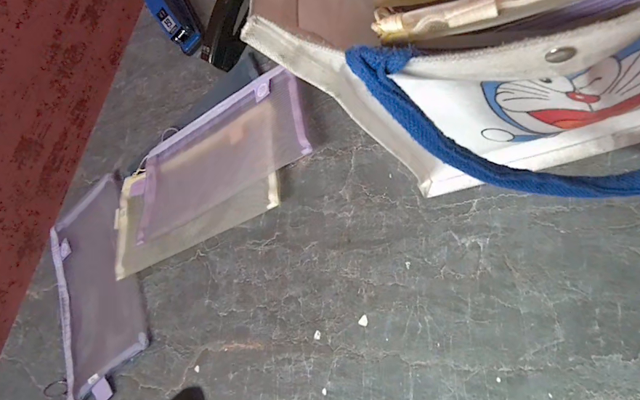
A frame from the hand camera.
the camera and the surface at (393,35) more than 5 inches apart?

Yep

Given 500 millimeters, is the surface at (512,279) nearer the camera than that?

Yep

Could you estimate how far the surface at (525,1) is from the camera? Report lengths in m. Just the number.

0.188

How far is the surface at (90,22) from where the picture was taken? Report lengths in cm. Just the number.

81.3

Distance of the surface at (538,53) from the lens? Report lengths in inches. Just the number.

6.7

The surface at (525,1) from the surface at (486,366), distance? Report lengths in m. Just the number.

0.268

